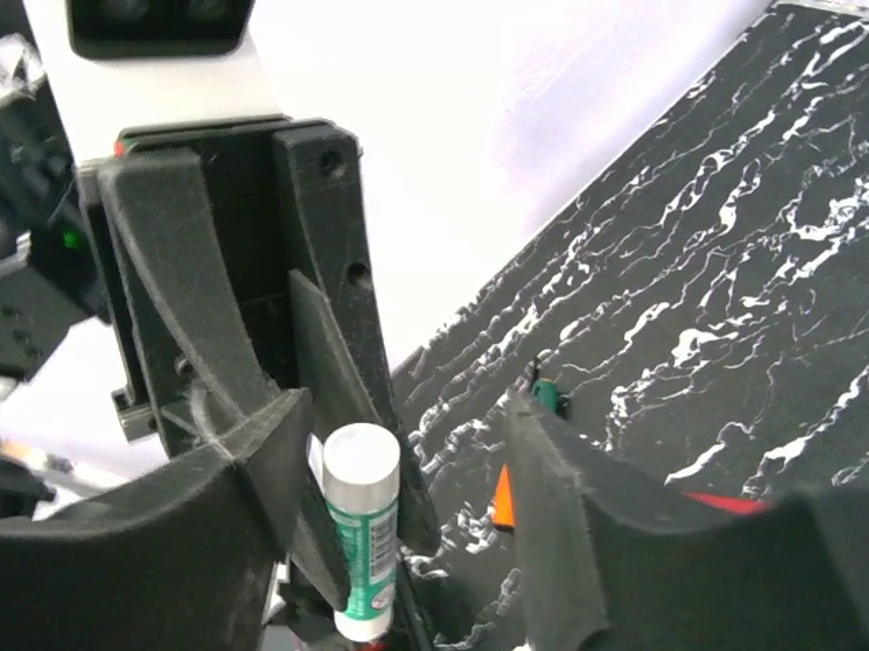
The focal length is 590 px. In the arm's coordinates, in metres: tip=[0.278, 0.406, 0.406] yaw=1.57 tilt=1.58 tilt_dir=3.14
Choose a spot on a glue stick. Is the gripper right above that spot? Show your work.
Glue stick: at (361, 446)
Where the gripper would land: below the picture
Error right in the picture ≈ -0.010 m
Error up in the picture ≈ -0.011 m (as if seen from straight overhead; perspective puts the point's pixel above the landing spot)
Picture right, in the arm's axes = (cos(yaw), sin(yaw)) = (cos(1.57), sin(1.57)) = (0.001, 1.000)
Picture up, in the arm's axes = (-sin(yaw), cos(yaw)) = (-1.000, 0.001)
Move = error right * picture right + error up * picture up = -0.010 * (0.001, 1.000) + (-0.011) * (-1.000, 0.001) = (0.011, -0.010) m
Goal = tip + move = (0.278, 0.406) + (0.011, -0.010) = (0.289, 0.396) m
Distance to move = sqrt(0.011^2 + (-0.010)^2) = 0.015 m
Lined up (within 0.02 m)? 0.015 < 0.02, so yes
